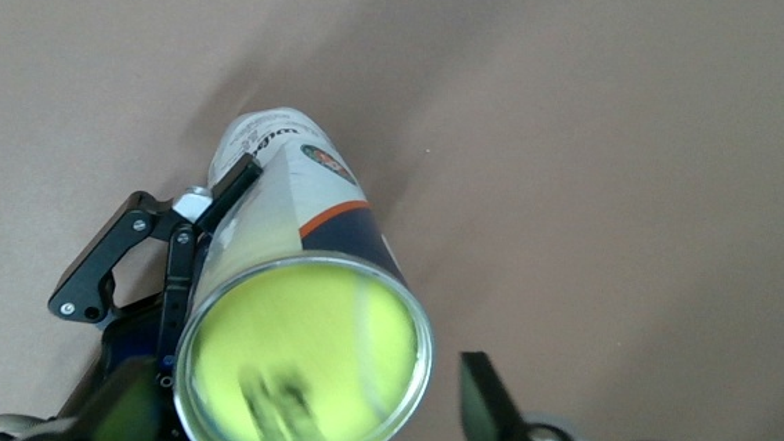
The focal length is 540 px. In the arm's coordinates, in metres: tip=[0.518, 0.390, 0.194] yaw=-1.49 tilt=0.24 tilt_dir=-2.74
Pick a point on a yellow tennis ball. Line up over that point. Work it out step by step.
Yellow tennis ball: at (307, 369)
Going straight down, the gripper lands at: (309, 364)
Gap right in the picture ≈ -0.001 m
Gap up in the picture ≈ 0.010 m
Picture right, in the arm's axes = (cos(yaw), sin(yaw)) = (cos(-1.49), sin(-1.49)) = (0.081, -0.997)
Picture up, in the arm's axes = (-sin(yaw), cos(yaw)) = (0.997, 0.081)
Move = gap right × picture right + gap up × picture up = -0.001 × (0.081, -0.997) + 0.010 × (0.997, 0.081) = (0.010, 0.002) m
Goal = tip + move = (0.518, 0.390) + (0.010, 0.002) = (0.528, 0.392) m
Length of the move = √(0.010² + 0.002²) = 0.010 m
Lined up already (within 0.02 m)? 0.010 < 0.02, so yes
